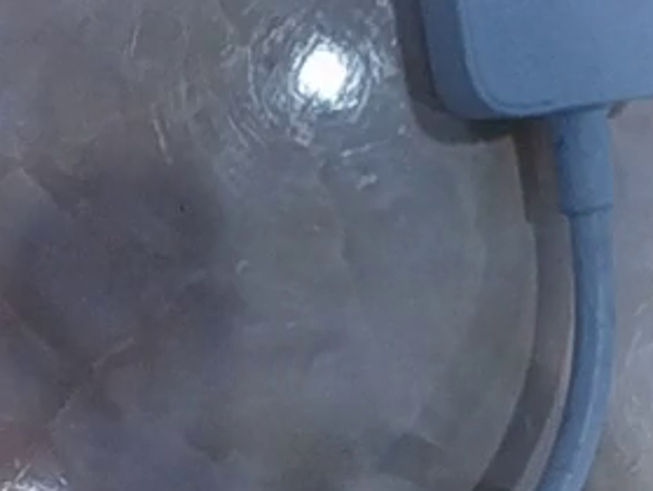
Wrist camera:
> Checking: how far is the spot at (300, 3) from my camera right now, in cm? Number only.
14.2
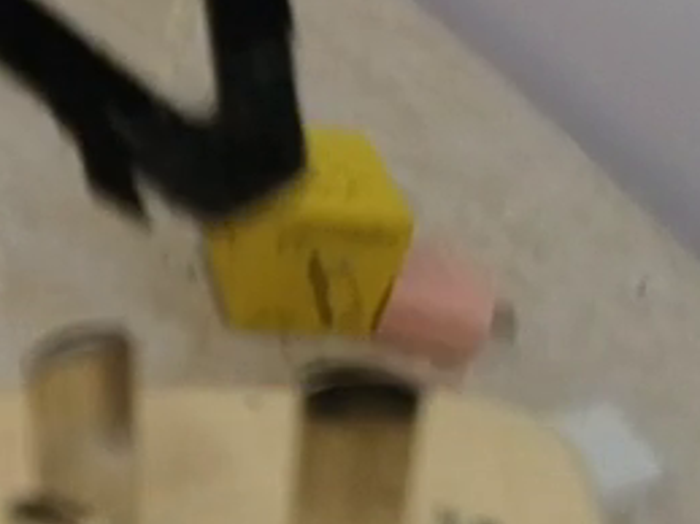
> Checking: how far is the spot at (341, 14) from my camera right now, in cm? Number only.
77.7
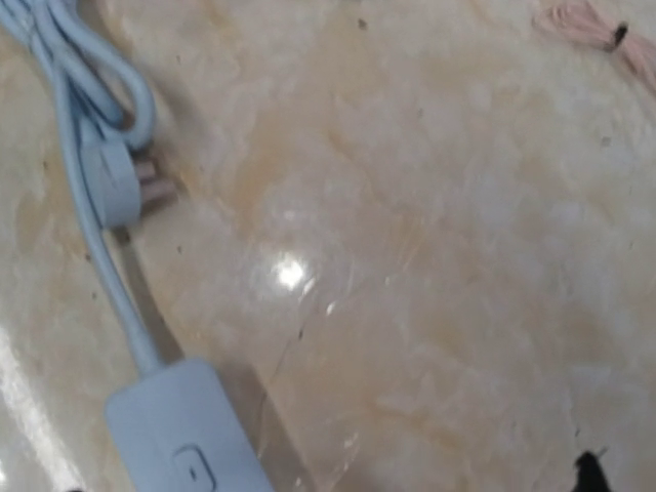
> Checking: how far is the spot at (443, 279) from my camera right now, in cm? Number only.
23.2
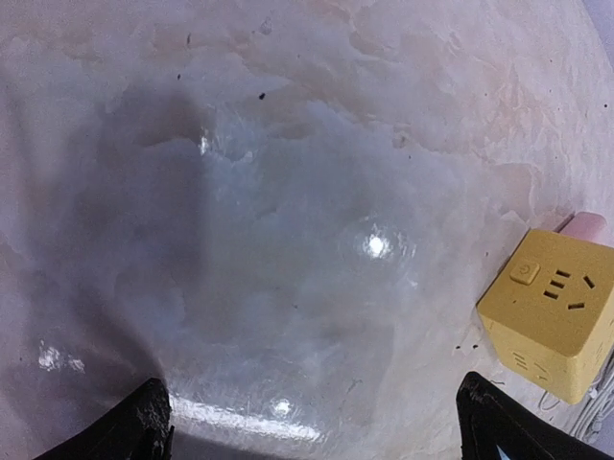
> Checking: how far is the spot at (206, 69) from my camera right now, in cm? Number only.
8.5
